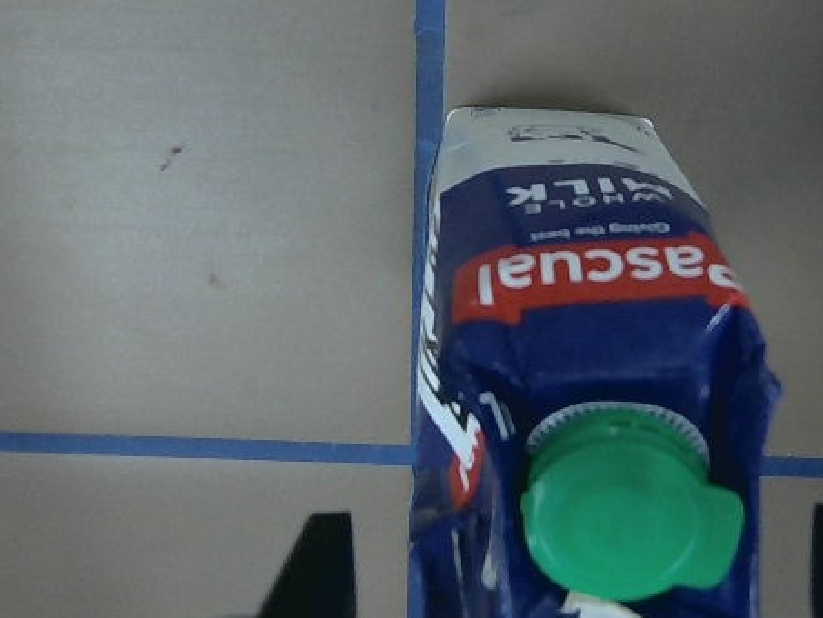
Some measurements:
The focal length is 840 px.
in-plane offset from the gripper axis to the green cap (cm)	right 0.6 and up 1.4
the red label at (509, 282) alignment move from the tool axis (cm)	left 1.3 and up 5.0
